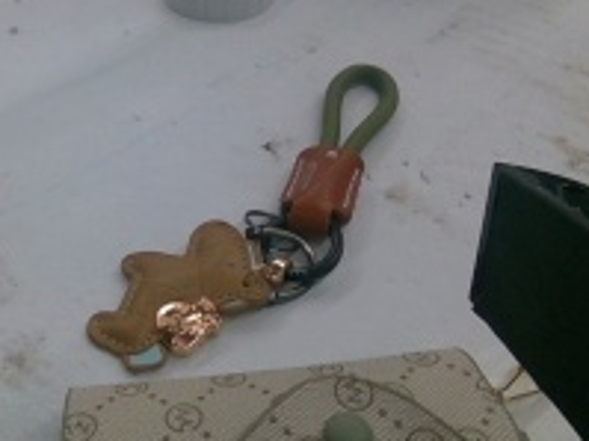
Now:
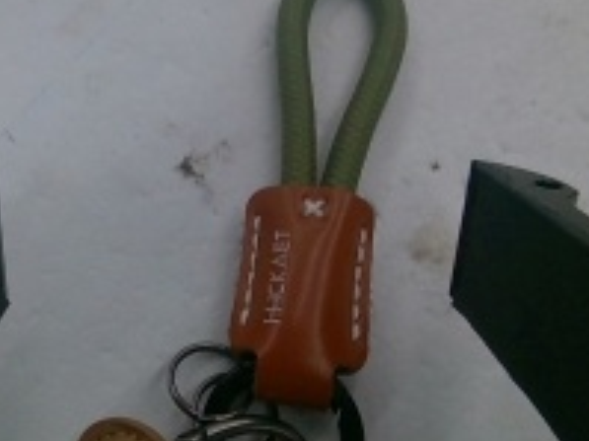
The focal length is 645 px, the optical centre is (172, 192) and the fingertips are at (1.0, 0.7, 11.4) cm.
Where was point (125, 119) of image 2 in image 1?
[237, 124]
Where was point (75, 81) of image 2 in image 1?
[213, 106]
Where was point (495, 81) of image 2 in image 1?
[446, 133]
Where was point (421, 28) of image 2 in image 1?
[408, 108]
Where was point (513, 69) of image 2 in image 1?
[457, 130]
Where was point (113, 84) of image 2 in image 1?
[233, 110]
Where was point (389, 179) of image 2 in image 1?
[378, 165]
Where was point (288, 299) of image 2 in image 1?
[312, 184]
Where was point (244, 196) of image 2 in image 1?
[296, 155]
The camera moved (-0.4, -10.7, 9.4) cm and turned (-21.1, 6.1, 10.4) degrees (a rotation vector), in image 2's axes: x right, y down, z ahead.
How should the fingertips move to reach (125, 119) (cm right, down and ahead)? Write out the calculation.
In image 1: (237, 124)
Lens distortion: small
With the camera's turn undone = (237, 124) rotated by (21.1, -6.1, -10.4) degrees = (133, -142)
Parallax in y = -142 - 119 = -261 px
Pixels from centre = -142 - 192 = -334 px
Depth = (focal length * move down - pixels from centre * move ahead) / parallax = (645 * (-10.7) - (-334) * 9.4) / (-261) = (-6901.5 - (-3139.6)) / (-261) = -3761.9 / (-261) = 14.4 cm
Right of the camera = (x - centre x) * depth / focal length = (125 - 172) * 14.4 / 645 = -1.0 cm
Down from the camera = (y - centre y) * depth / focal length = (119 - 192) * 14.4 / 645 = -1.6 cm
Offset = (right, down, depth) - fingertips = (-1.0, -1.6, 14.4) - (1.0, 0.7, 11.4) = (-2.0, -2.3, 3.0) cm
Would the fingertips close on that exact spot? no
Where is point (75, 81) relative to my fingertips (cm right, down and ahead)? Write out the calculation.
In image 1: (213, 106)
Lens distortion: small
With the camera's turn undone = (213, 106) rotated by (21.1, -6.1, -10.4) degrees = (103, -160)
Parallax in y = -160 - 81 = -241 px
Pixels from centre = -160 - 192 = -352 px
Depth = (focal length * move down - pixels from centre * move ahead) / parallax = (645 * (-10.7) - (-352) * 9.4) / (-241) = (-6901.5 - (-3308.8)) / (-241) = -3592.7 / (-241) = 14.9 cm
Right of the camera = (x - centre x) * depth / focal length = (75 - 172) * 14.9 / 645 = -2.2 cm
Down from the camera = (y - centre y) * depth / focal length = (81 - 192) * 14.9 / 645 = -2.6 cm
Offset = (right, down, depth) - fingertips = (-2.2, -2.6, 14.9) - (1.0, 0.7, 11.4) = (-3.2, -3.3, 3.5) cm
Would the fingertips close on that exact spot? no
